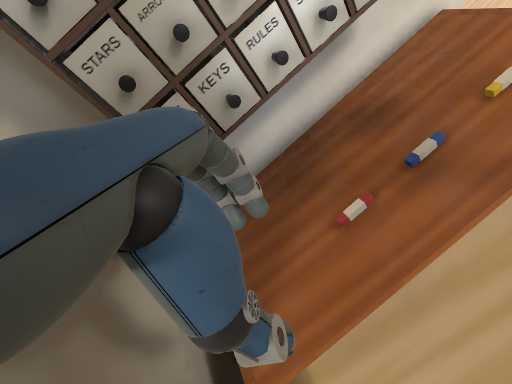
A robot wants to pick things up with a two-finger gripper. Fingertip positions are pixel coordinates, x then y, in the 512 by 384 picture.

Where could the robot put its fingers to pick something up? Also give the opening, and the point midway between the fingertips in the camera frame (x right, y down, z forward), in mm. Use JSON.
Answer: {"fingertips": [[336, 229], [375, 192]], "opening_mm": 90, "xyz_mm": [167, 32, 469]}

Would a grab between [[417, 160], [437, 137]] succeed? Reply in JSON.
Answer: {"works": false, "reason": "too_narrow"}

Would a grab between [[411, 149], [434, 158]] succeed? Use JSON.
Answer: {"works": true}

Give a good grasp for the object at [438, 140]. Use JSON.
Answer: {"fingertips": [[416, 146], [435, 155]]}

